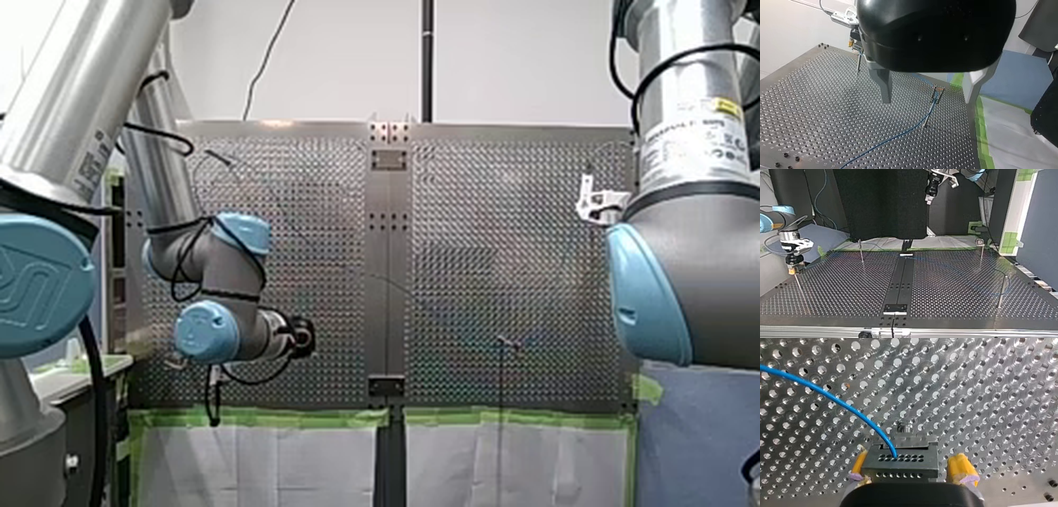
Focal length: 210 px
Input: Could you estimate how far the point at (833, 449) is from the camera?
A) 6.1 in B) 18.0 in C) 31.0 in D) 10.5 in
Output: D
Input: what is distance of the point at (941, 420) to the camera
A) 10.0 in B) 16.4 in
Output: A
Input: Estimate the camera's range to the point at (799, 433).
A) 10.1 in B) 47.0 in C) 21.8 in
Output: A
